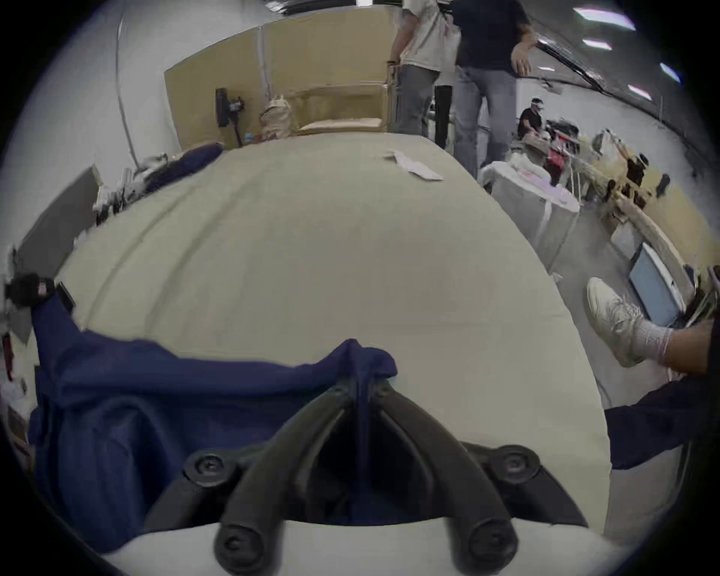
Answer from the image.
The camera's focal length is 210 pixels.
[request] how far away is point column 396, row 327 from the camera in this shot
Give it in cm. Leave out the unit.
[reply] 13.7
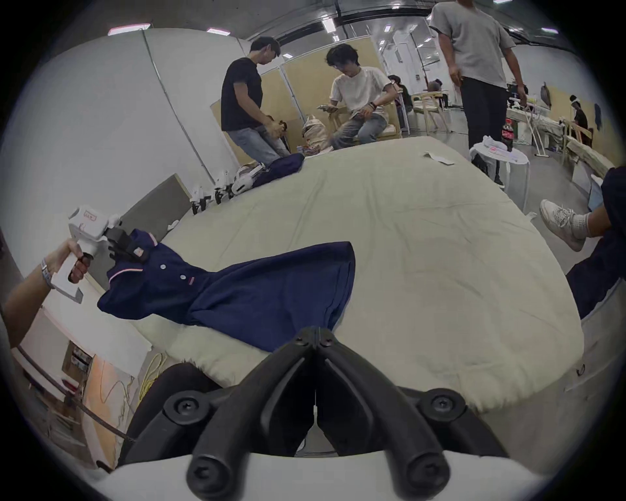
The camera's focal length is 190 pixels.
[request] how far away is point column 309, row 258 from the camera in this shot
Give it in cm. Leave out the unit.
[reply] 36.0
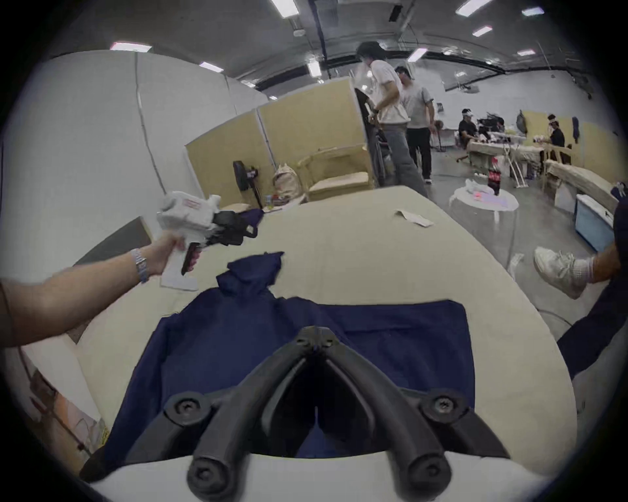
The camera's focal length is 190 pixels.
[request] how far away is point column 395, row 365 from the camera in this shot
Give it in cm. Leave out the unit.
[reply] 19.5
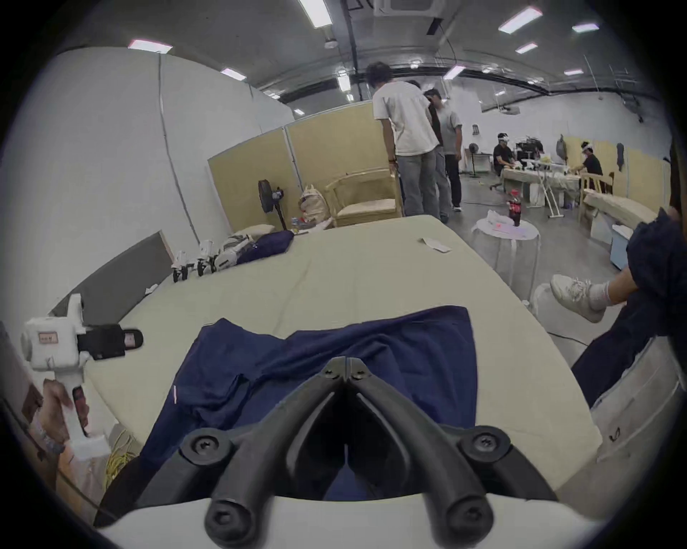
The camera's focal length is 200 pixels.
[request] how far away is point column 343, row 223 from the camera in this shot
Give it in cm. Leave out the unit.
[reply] 159.9
